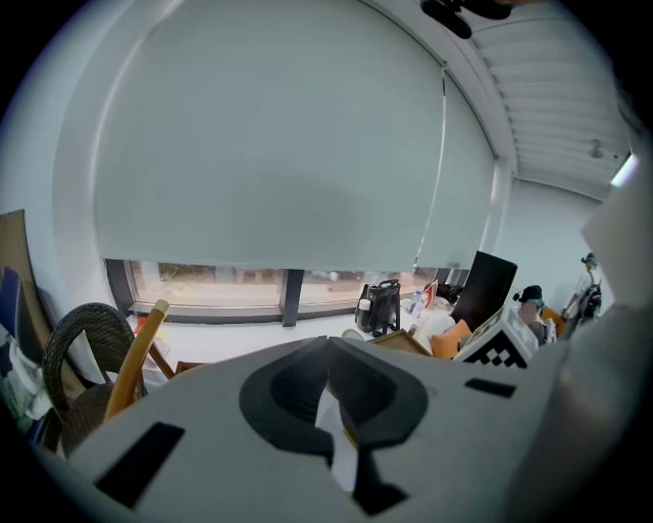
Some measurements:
Give me the depth of the spot at (340, 149).
[A] 22 inches [B] 13 inches

A

Find the distance between the spot at (434, 193) and the camera.
[A] 20 inches [B] 35 inches

B

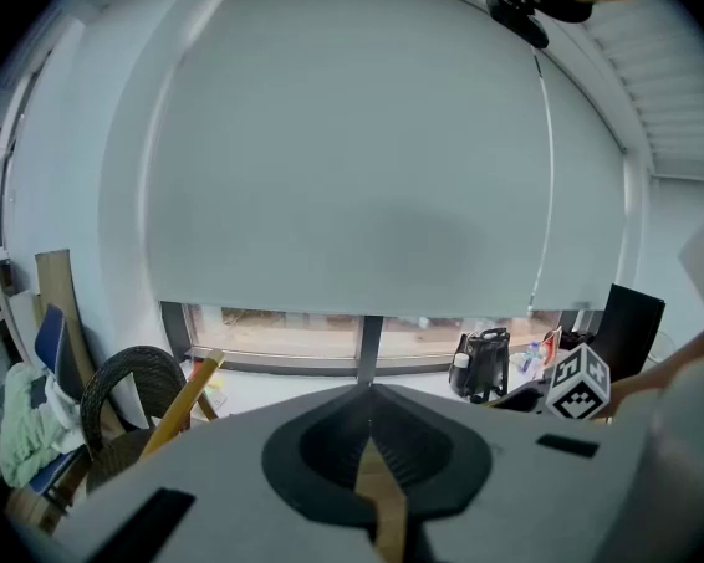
Give me the depth of the spot at (314, 327).
[A] 68 inches [B] 36 inches

B

Find the distance between the spot at (378, 297) and the camera.
[A] 55 inches [B] 117 inches [C] 25 inches

C

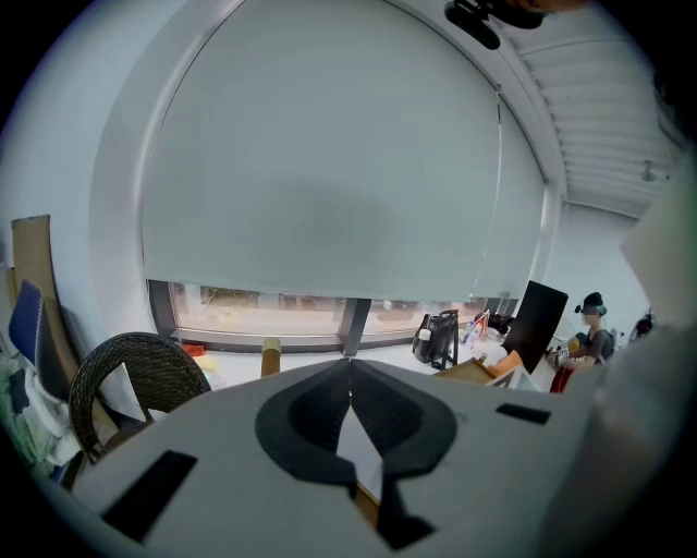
Give me the depth of the spot at (327, 157).
[A] 18 inches [B] 11 inches

A

Find the distance between the spot at (309, 269) and the camera.
[A] 34 inches [B] 15 inches [C] 22 inches

C

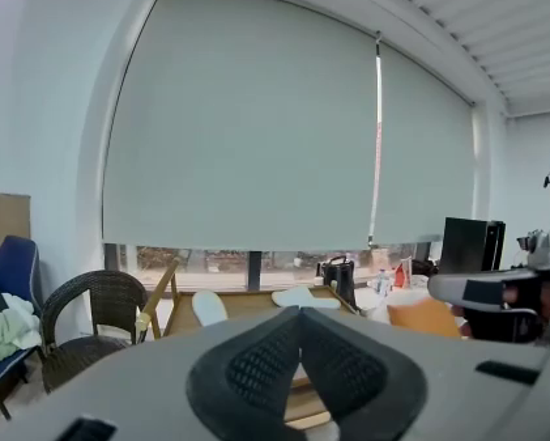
Give me the depth of the spot at (464, 193).
[A] 27 inches [B] 68 inches [C] 43 inches [D] 17 inches

B

Find the distance between the spot at (463, 134) and the camera.
[A] 65 inches [B] 101 inches

A

